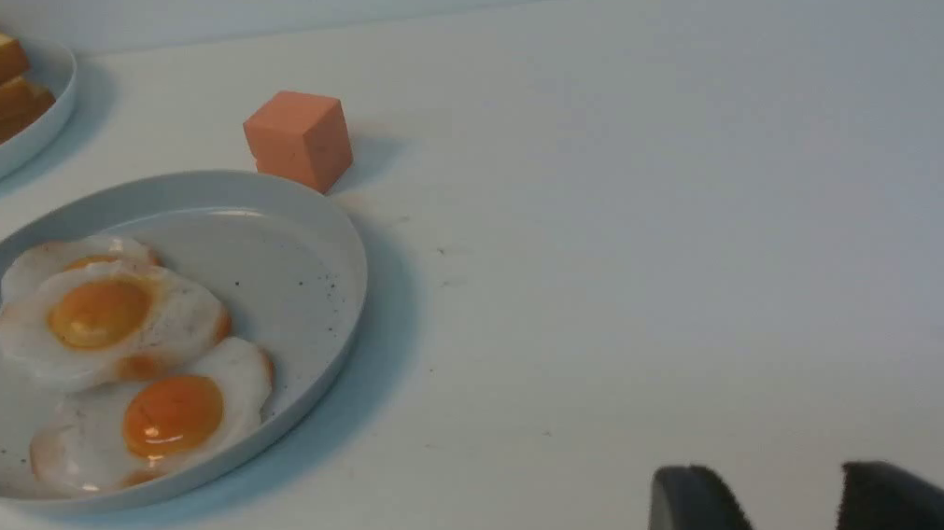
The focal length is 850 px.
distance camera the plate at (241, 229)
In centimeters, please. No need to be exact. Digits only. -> 42
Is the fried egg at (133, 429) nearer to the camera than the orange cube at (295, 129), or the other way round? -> fried egg
